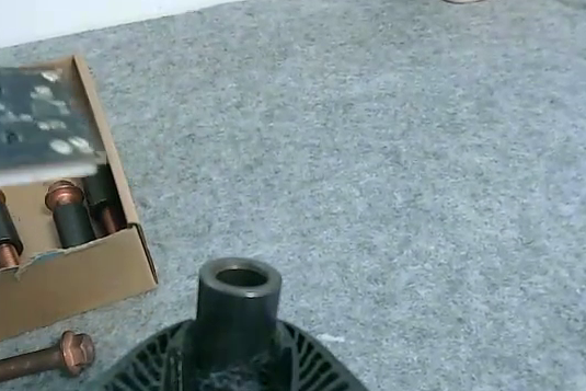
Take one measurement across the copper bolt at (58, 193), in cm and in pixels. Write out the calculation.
Real size ≈ 1.9 cm
Endpoints: (44, 198), (79, 188)
Apparent size = sqrt((79 - 44)^2 + (198 - 188)^2) = 36 px
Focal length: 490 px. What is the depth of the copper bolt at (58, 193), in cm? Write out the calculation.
Depth = focal length * real size / apparent size = 490 * 1.9 / 36 = 25.9 cm
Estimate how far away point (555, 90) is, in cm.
35.0
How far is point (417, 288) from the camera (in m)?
0.252
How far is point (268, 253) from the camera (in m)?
0.270
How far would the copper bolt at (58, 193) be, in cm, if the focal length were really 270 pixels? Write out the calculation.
Depth = focal length * real size / apparent size = 270 * 1.9 / 36 = 14.2 cm
